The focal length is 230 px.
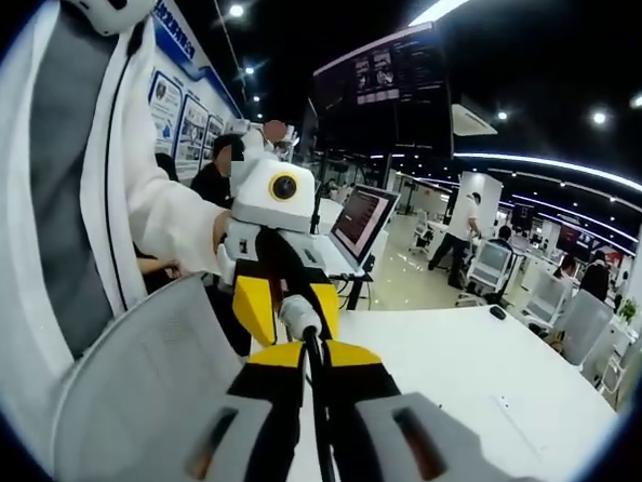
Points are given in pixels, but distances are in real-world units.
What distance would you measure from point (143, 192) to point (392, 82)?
0.60 metres

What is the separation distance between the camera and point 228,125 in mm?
3546

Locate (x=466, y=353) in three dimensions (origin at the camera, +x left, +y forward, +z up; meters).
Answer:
(-0.452, 0.536, -0.349)

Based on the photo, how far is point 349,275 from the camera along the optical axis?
0.62 m

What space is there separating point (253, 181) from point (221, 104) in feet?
12.02

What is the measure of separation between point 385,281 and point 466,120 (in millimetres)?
2597

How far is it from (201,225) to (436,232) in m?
4.42

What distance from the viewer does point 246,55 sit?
229.5 cm

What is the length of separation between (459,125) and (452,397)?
3574 mm

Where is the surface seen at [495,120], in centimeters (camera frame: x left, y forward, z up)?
(-249.3, 217.8, 171.4)

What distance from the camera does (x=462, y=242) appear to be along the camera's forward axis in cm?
314.4

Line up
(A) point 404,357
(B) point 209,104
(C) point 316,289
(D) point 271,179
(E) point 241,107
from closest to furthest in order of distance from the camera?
1. (C) point 316,289
2. (D) point 271,179
3. (A) point 404,357
4. (B) point 209,104
5. (E) point 241,107

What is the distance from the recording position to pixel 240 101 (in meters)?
3.46

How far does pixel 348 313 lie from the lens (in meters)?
0.69

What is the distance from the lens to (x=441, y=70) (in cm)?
33.9

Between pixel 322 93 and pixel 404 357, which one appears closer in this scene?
pixel 404 357

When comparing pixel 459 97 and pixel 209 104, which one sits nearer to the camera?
pixel 459 97

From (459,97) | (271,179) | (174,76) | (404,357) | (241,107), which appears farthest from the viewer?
(241,107)

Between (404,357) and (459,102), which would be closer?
(404,357)

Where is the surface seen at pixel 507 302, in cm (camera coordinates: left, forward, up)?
(-317.2, 279.9, -103.4)

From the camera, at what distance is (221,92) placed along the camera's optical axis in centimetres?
263.1

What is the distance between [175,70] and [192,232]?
2.25 metres

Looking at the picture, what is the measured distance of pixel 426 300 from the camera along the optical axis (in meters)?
2.59
